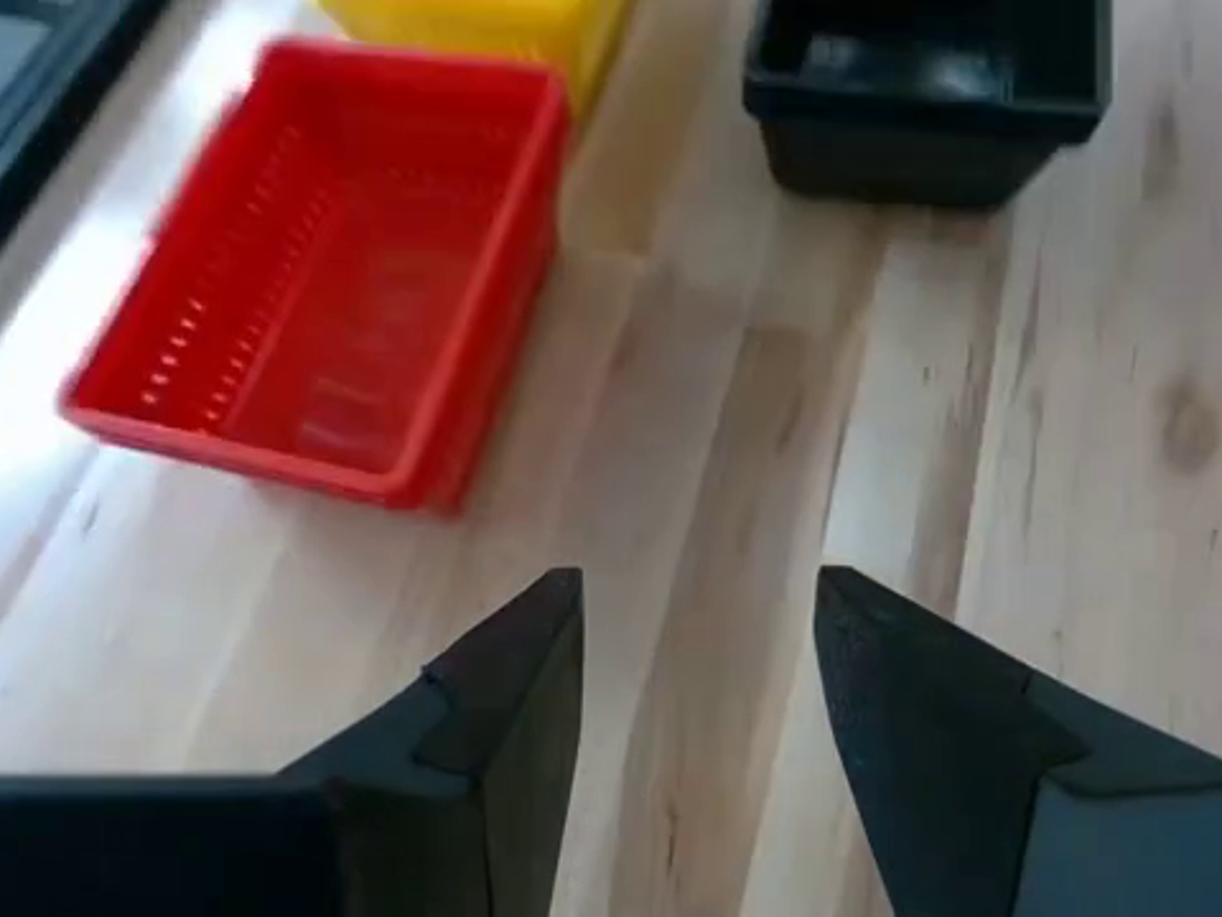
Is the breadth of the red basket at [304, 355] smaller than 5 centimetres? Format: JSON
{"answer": false}
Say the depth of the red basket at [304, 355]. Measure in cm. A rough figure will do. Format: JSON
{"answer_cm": 30}
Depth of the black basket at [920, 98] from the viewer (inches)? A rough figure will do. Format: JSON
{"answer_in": 10}
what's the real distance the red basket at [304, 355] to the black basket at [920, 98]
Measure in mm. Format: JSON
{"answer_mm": 230}
